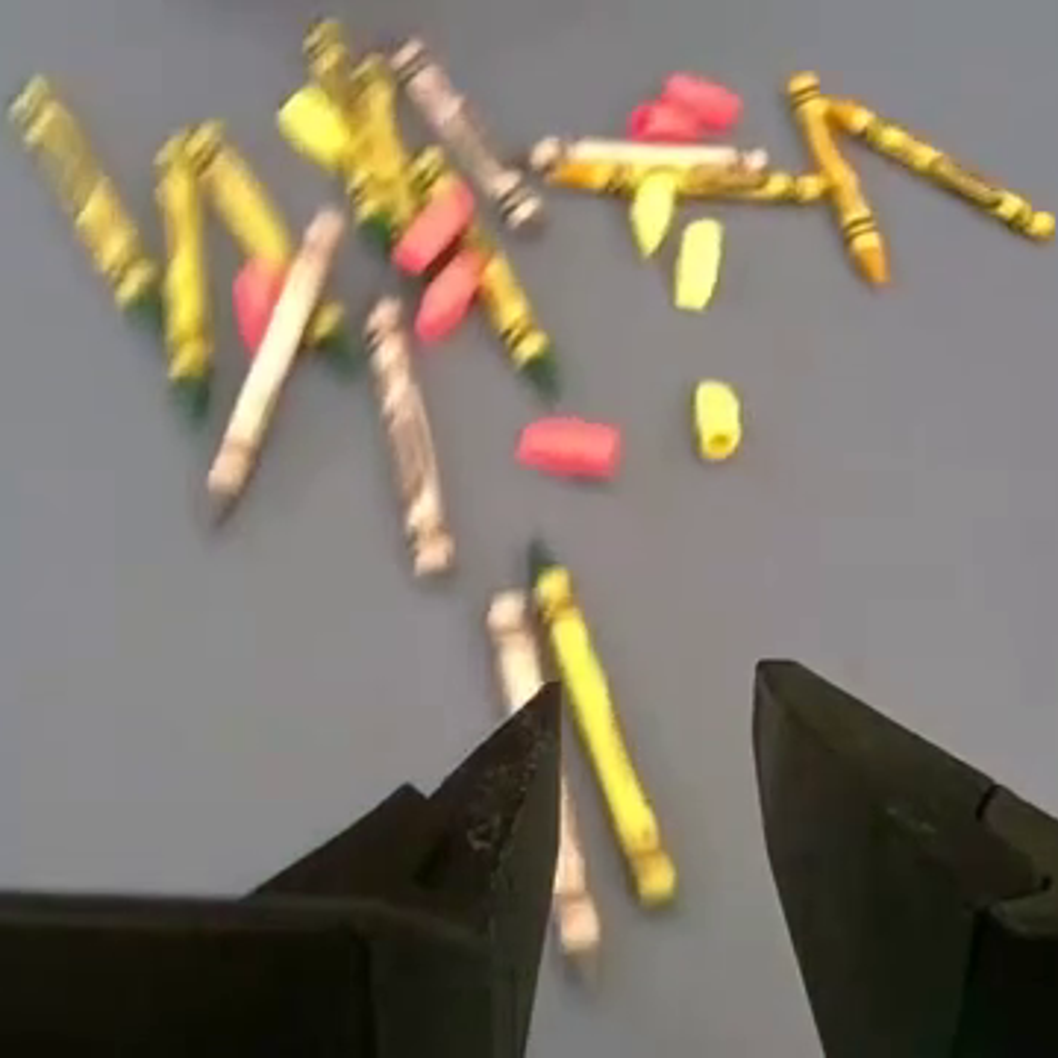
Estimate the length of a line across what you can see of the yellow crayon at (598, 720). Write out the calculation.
Real size ≈ 9.0 cm
Edges: (539, 546), (662, 907)
Apparent size = √((662 - 539)² + (907 - 546)²) = 381 px
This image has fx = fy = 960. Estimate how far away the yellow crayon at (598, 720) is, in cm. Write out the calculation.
Distance from the camera = focal length × real size / apparent size = 960 × 9.0 / 381 = 22.7 cm
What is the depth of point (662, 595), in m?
0.245
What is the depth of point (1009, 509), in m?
0.281
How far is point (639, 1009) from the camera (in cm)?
20.4
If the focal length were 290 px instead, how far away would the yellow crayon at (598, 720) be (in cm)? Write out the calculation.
Distance from the camera = focal length × real size / apparent size = 290 × 9.0 / 381 = 6.9 cm
